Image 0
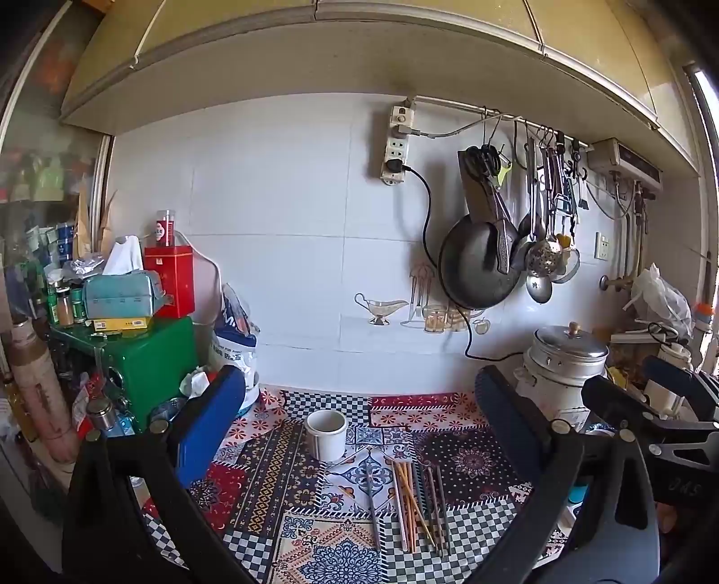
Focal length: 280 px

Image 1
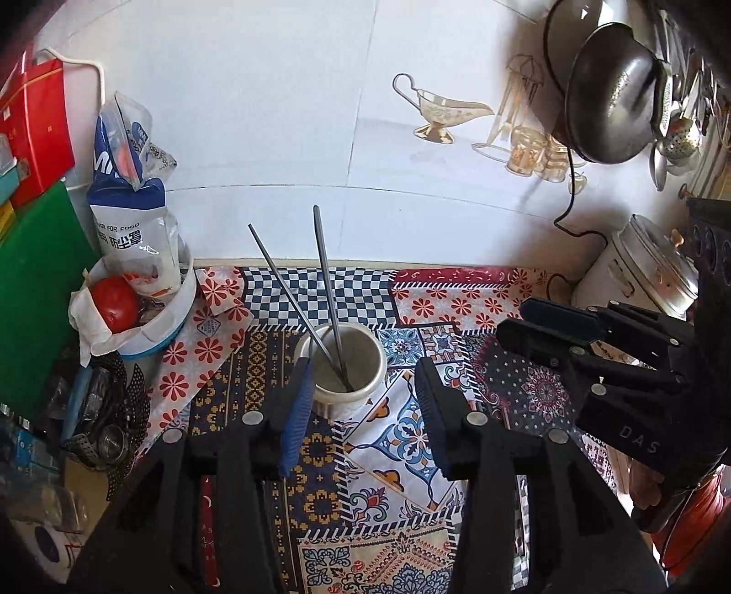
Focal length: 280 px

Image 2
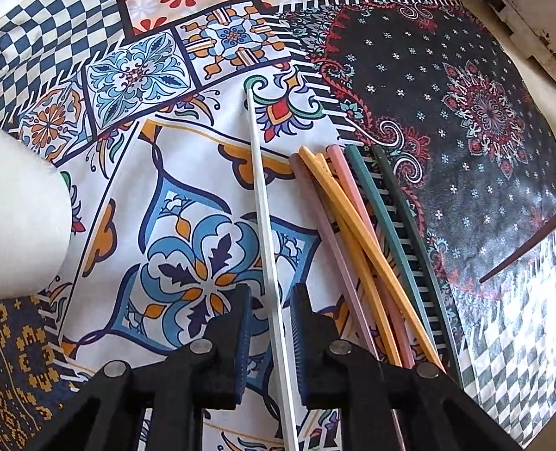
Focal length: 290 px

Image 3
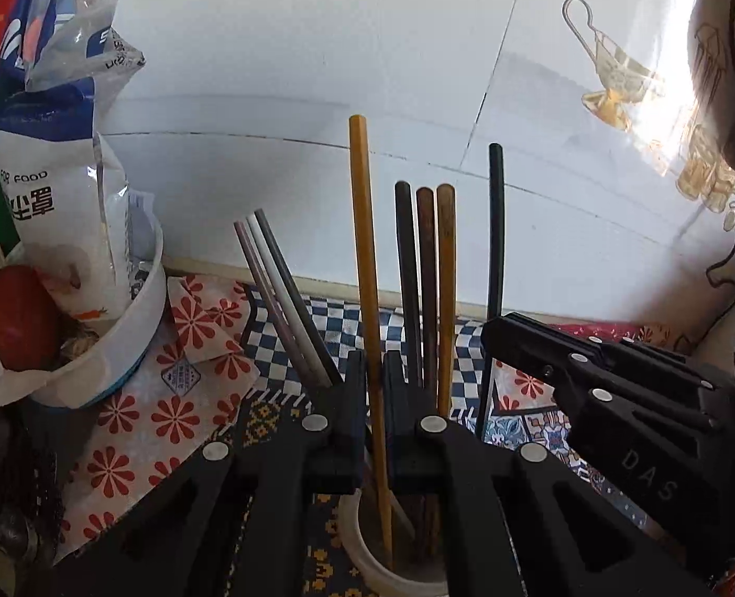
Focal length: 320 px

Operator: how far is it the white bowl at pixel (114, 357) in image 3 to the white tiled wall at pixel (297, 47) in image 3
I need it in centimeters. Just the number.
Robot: 22.3
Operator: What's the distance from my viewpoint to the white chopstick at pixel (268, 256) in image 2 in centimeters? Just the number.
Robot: 13.4
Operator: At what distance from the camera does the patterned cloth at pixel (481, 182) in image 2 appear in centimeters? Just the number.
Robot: 15.9
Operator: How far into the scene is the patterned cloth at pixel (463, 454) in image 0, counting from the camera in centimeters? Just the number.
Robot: 53.6
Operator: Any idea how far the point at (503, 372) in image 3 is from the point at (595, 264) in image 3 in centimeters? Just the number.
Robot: 14.7
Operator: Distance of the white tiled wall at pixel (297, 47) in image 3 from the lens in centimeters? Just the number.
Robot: 15.0
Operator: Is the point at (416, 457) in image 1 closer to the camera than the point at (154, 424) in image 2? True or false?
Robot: false
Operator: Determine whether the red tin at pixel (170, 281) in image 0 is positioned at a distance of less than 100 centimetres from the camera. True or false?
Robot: true
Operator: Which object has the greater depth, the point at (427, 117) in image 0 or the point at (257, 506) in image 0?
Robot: point at (427, 117) in image 0
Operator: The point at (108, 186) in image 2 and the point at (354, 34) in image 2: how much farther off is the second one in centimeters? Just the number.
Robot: 3.4
